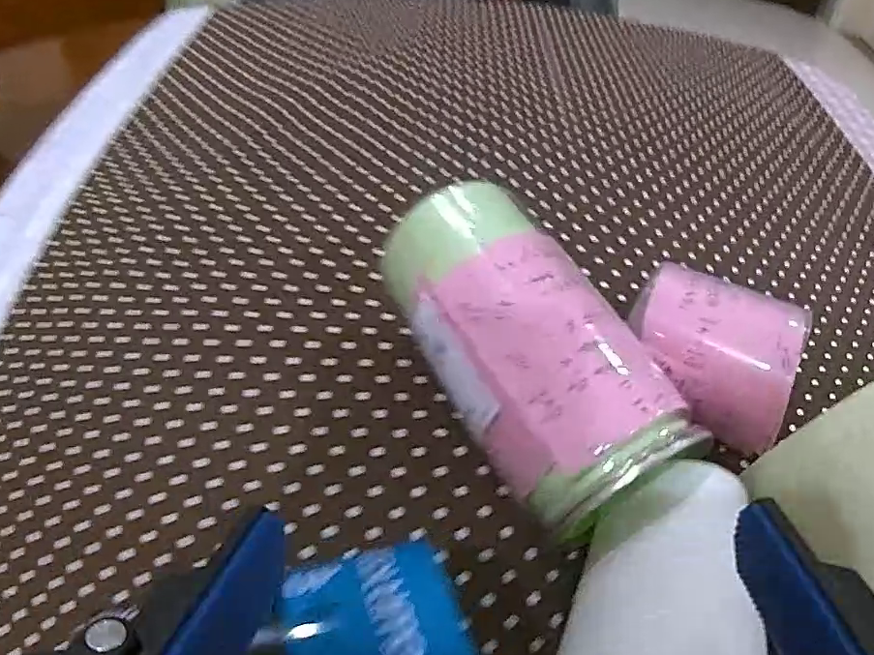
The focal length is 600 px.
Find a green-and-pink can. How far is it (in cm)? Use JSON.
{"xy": [542, 347], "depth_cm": 19.5}
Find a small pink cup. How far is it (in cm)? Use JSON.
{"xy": [720, 336], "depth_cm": 22.2}
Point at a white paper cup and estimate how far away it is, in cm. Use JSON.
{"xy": [663, 647], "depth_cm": 14.1}
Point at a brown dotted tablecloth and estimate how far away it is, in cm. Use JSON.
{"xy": [329, 184], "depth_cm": 32.7}
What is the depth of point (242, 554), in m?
0.093
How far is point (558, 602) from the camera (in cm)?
20.1
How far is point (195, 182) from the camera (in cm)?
31.6
